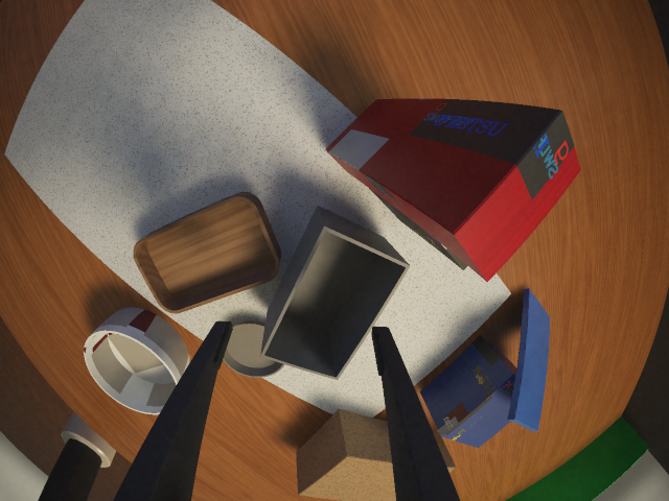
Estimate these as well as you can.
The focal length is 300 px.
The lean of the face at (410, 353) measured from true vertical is 90 degrees.
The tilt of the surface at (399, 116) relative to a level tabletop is 79 degrees.
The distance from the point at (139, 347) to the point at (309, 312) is 17 cm.
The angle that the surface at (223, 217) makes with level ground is 0 degrees.
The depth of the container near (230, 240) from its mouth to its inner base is 2 cm.
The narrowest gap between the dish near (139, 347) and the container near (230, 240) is 3 cm.
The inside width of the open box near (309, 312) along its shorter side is 5 cm.
